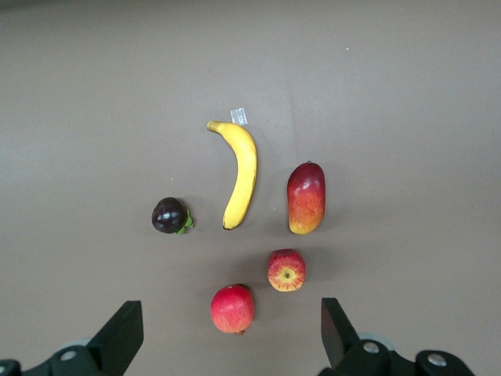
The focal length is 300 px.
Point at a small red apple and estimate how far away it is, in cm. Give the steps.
Location: (286, 269)
Edge pixels: (286, 249), (286, 291)
Apparent span = 291 - 249 = 42 px
Real span: about 6.9 cm
Distance from the camera = focal length * real span / apparent span = 300 * 6.9 / 42 = 49.3 cm
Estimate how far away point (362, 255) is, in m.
0.540
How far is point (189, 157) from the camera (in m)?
0.544
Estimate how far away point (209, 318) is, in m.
0.575
